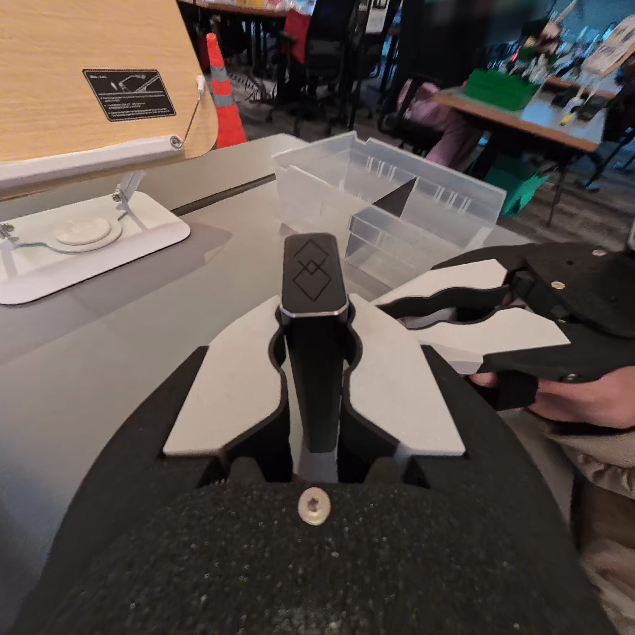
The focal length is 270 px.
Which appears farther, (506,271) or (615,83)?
(615,83)

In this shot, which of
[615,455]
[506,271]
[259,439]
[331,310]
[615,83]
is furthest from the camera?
[615,83]

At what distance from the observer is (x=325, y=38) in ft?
7.432

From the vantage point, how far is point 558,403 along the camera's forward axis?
17.8cm

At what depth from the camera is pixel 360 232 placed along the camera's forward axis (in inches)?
14.03

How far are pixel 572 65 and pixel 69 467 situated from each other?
315.8 cm

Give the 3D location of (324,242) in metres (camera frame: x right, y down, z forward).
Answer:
(0.003, -0.032, 0.116)

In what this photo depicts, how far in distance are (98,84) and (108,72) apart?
0.016 metres

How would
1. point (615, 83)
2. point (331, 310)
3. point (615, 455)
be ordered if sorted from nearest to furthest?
point (331, 310) < point (615, 455) < point (615, 83)

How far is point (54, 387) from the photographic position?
239 millimetres

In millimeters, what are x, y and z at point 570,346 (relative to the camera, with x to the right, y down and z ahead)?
(117, 13, 124)

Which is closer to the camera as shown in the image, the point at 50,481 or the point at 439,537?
the point at 439,537

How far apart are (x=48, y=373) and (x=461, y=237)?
575 mm

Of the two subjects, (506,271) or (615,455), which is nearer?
(506,271)

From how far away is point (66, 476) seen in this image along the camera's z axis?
0.200 m

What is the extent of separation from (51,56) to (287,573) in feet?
1.273

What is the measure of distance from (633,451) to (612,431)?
1.4cm

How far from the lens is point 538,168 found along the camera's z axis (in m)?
1.952

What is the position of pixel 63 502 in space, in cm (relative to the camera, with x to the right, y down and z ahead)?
(-17.8, 13.0, 19.1)

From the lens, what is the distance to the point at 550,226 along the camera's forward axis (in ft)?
6.981

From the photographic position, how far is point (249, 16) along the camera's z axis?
85.92 inches

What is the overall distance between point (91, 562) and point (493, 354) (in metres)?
0.147

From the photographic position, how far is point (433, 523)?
0.153 feet
